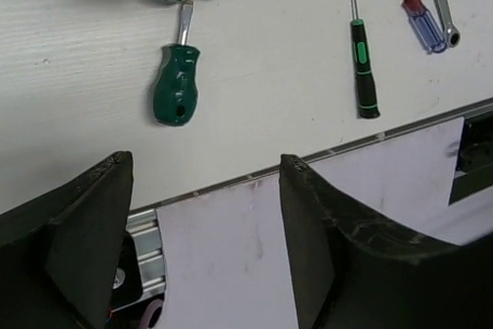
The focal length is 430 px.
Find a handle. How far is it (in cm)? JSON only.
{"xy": [176, 94], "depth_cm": 30.7}
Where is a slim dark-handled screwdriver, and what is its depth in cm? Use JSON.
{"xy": [368, 106], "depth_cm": 41.6}
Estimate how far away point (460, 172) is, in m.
0.532
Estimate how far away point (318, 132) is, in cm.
41.4
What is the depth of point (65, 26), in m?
0.290
